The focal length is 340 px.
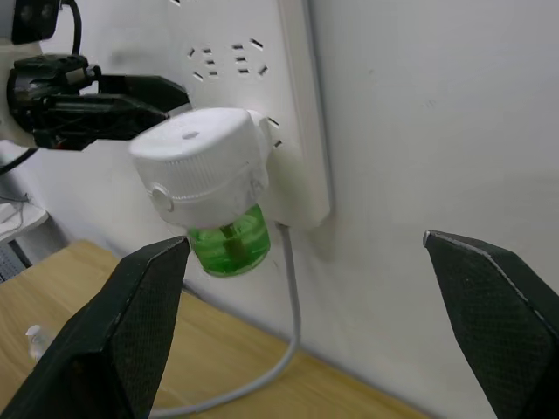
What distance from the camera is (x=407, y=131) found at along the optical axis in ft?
0.605

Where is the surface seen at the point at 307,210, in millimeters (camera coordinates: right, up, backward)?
(18, -1, -226)

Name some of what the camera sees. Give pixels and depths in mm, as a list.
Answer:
- green liquid bottle (228, 245): 178 mm

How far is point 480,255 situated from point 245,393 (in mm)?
311

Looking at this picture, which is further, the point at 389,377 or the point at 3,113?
the point at 389,377

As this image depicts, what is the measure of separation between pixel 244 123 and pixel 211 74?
69 millimetres

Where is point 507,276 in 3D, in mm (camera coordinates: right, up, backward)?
(47, -14, -70)

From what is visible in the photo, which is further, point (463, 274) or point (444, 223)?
point (444, 223)

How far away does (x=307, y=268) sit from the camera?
0.294m

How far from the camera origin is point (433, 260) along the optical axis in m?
0.100

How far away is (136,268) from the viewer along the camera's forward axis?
75 millimetres

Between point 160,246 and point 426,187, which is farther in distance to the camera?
point 426,187

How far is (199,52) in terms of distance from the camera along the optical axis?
0.204m

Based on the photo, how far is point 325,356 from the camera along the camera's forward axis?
349 millimetres

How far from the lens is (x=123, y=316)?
63 mm

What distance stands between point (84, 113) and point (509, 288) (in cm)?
23.2

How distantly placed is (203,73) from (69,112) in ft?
0.288

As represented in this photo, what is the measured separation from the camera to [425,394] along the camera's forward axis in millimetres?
282
